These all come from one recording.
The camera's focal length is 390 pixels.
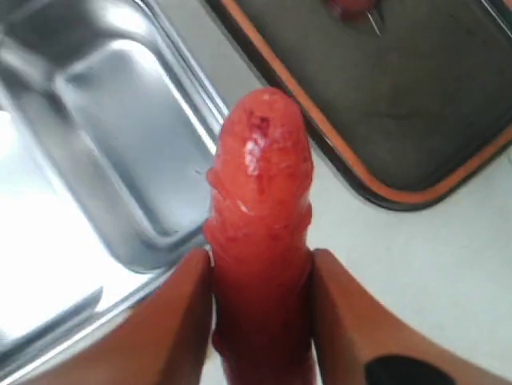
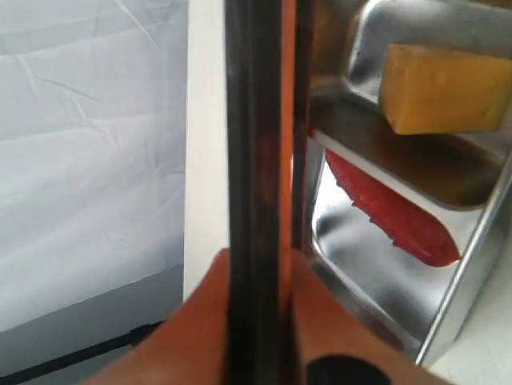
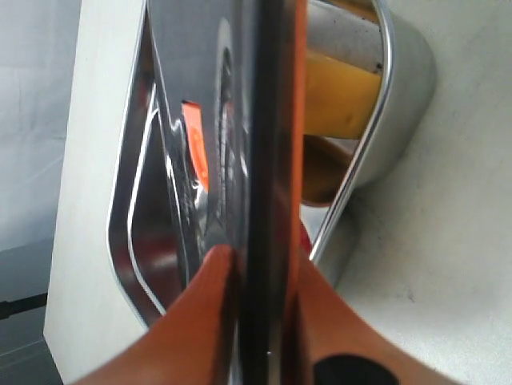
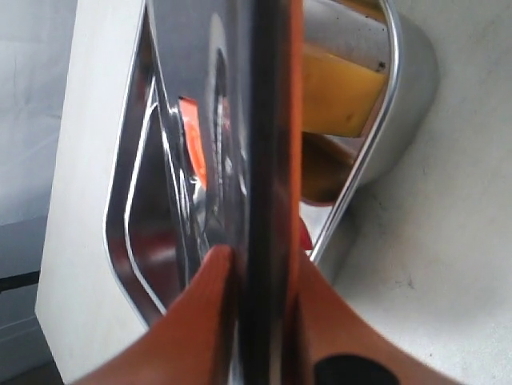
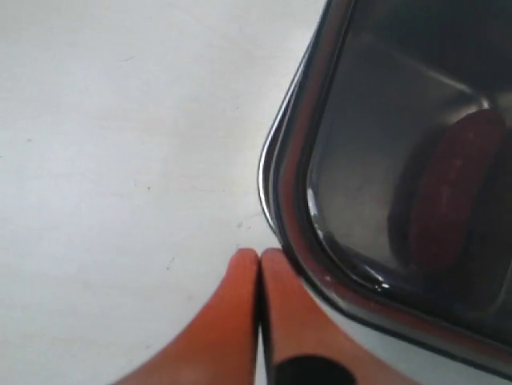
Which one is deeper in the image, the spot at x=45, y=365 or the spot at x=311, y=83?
the spot at x=45, y=365
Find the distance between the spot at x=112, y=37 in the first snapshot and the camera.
0.248 m
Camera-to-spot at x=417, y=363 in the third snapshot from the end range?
0.064 m
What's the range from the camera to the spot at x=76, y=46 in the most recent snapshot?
0.215 m
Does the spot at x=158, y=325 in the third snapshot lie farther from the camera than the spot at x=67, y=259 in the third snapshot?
no
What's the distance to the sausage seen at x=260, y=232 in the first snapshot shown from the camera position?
0.085 m
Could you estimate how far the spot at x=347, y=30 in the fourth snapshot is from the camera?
0.177 m
